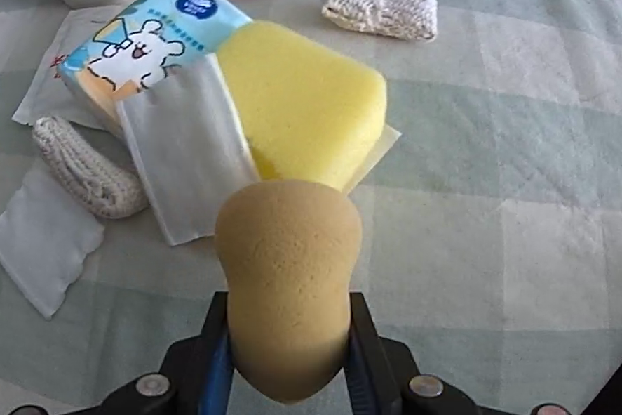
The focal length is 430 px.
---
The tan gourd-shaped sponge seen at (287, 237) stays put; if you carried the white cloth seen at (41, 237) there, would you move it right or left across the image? right
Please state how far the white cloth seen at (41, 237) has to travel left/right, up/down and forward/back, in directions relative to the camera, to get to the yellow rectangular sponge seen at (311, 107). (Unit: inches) right by 4.6 / up by 1.9 / back by 1.0
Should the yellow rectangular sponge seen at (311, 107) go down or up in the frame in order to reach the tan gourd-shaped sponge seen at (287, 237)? down
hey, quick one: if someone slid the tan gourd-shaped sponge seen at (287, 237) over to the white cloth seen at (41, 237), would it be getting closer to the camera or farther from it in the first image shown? farther
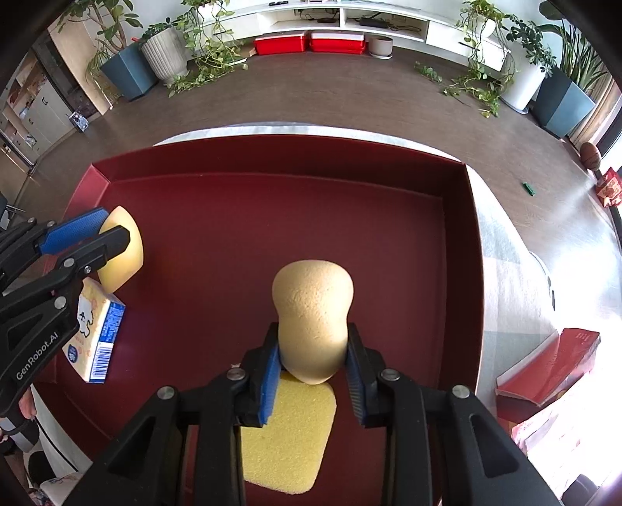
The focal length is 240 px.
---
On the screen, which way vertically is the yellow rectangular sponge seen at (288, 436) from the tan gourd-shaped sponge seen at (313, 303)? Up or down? down
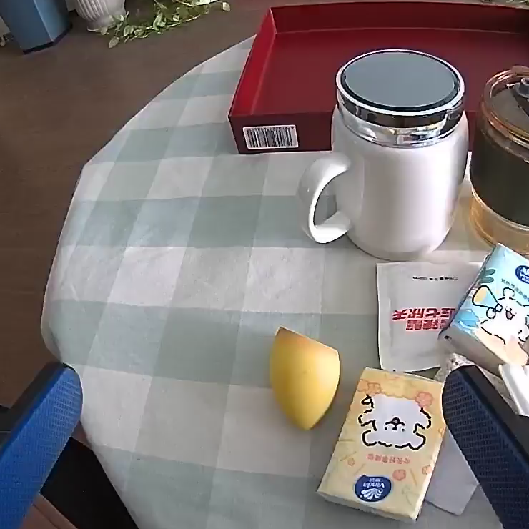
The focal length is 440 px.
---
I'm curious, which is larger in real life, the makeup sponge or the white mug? white mug
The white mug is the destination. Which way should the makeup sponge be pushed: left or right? right
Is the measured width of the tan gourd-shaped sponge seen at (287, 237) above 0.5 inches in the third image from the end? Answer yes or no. Yes.
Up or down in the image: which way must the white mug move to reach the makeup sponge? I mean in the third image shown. down
